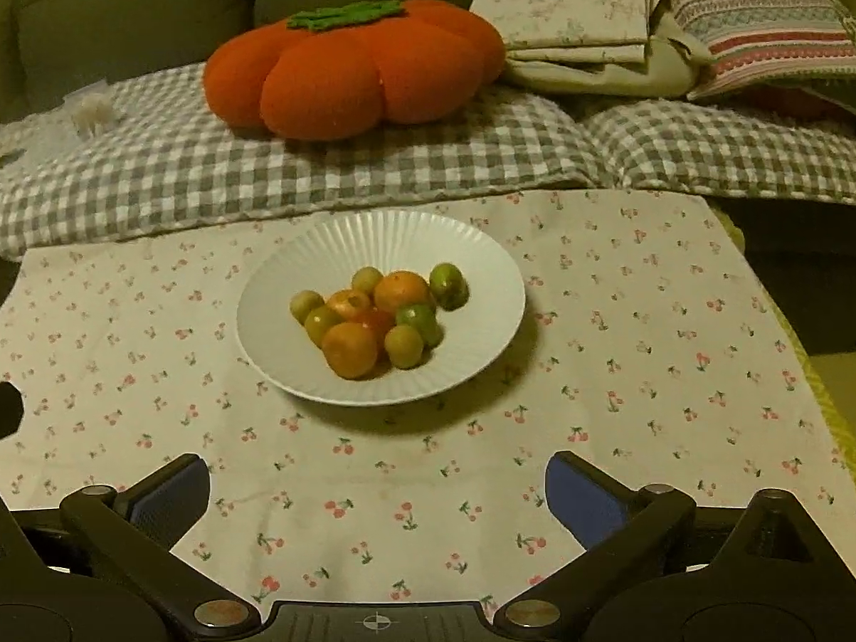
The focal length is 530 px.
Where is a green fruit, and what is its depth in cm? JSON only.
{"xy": [447, 283], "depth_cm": 39.2}
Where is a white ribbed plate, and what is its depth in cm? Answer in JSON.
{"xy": [391, 238], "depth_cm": 45.4}
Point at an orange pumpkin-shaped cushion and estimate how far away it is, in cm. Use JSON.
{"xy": [324, 74], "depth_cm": 48.5}
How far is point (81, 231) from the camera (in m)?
0.553
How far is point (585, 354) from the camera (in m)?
0.373
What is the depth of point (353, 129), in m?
0.512
